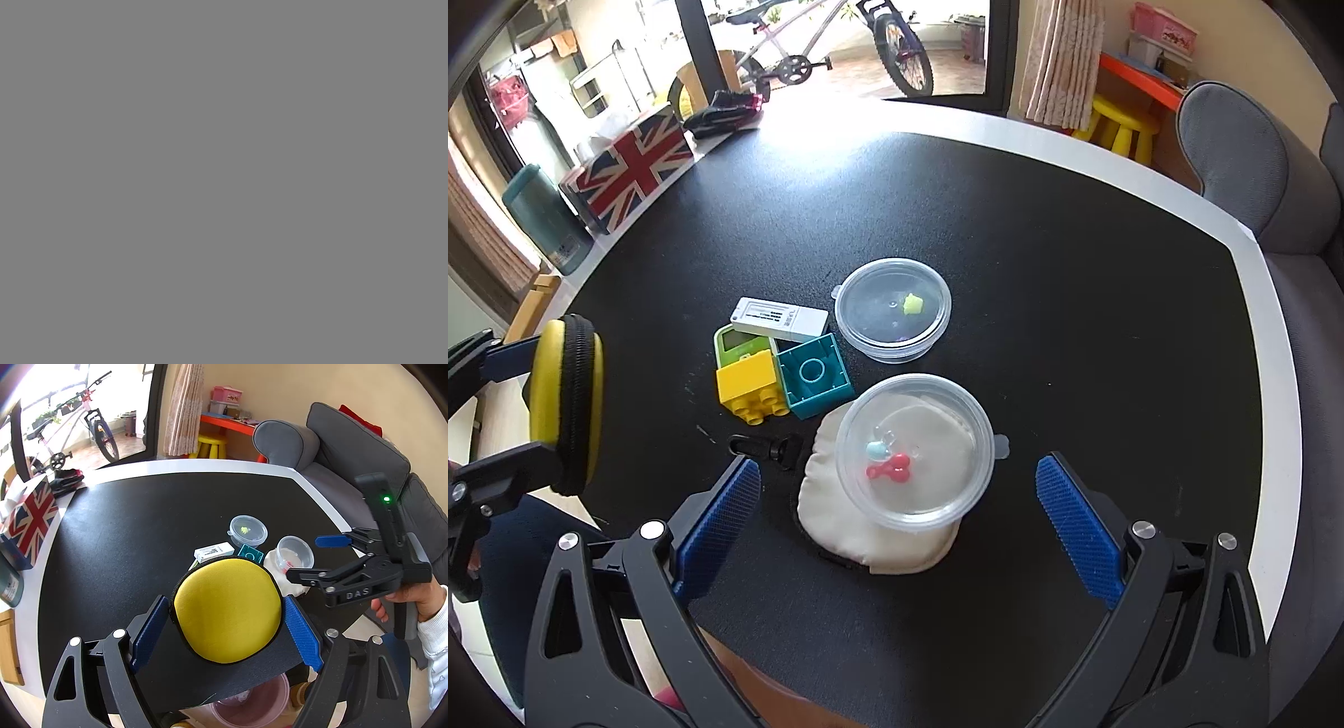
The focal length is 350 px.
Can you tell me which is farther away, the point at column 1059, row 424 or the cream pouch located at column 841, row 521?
the point at column 1059, row 424

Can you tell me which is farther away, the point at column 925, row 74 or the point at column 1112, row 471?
the point at column 925, row 74

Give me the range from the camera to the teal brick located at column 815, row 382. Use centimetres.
~16 centimetres

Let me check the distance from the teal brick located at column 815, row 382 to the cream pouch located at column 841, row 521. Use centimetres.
~7 centimetres

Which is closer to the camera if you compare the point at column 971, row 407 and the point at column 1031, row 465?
the point at column 971, row 407

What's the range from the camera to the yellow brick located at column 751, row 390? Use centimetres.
~15 centimetres

